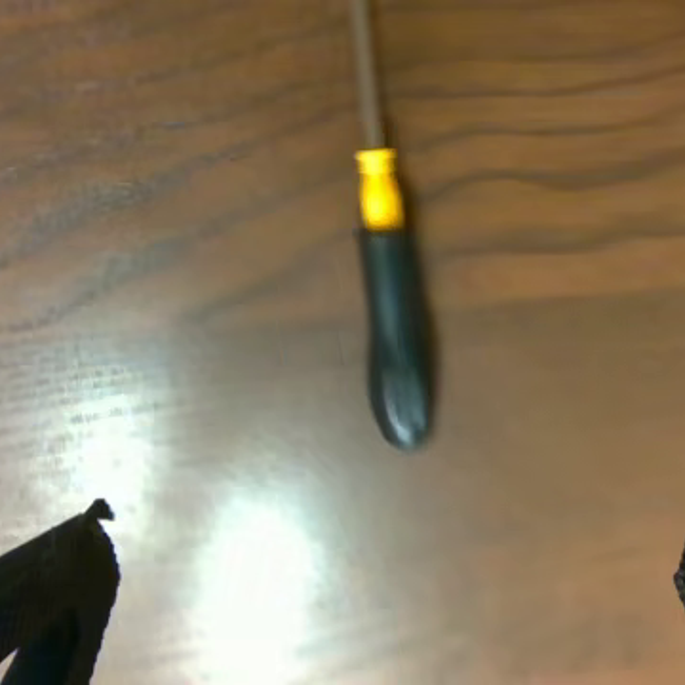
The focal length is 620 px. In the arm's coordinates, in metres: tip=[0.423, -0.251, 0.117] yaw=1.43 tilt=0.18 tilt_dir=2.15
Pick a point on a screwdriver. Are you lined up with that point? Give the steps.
Screwdriver: pixel (400, 322)
Going straight down, the gripper lands at: (345, 331)
Gap right in the picture ≈ 0.016 m
Gap up in the picture ≈ 0.007 m
Picture right, in the arm's axes = (cos(yaw), sin(yaw)) = (cos(1.43), sin(1.43)) = (0.140, 0.990)
Picture up, in the arm's axes = (-sin(yaw), cos(yaw)) = (-0.990, 0.140)
Move = gap right × picture right + gap up × picture up = 0.016 × (0.140, 0.990) + 0.007 × (-0.990, 0.140) = (-0.005, 0.017) m
Target = tip + move = (0.423, -0.251) + (-0.005, 0.017) = (0.418, -0.234) m
Length of the move = √((-0.005)² + 0.017²) = 0.018 m
Lined up (within 0.02 m)? 0.018 < 0.02, so yes
